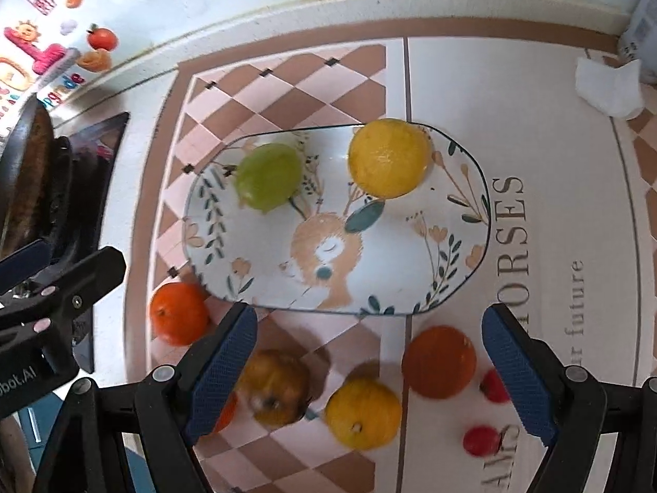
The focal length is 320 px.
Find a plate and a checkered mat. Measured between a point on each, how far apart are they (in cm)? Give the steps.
Plate: pixel (397, 251), depth ≈ 26.1 cm
Checkered mat: pixel (287, 84), depth ≈ 33.6 cm
Difference across the image ≈ 21.2 cm
Depth difference = 33.6 - 26.1 = 7.5 cm
Distance = sqrt(difference across the image^2 + depth difference^2) = sqrt(21.2^2 + 7.5^2) = 22.5 cm
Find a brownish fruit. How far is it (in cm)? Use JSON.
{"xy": [277, 387], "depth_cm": 20.2}
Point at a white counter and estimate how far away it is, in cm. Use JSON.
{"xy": [277, 32], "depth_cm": 35.3}
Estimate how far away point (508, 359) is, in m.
0.087
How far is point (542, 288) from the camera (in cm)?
24.1
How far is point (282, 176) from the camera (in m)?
0.254
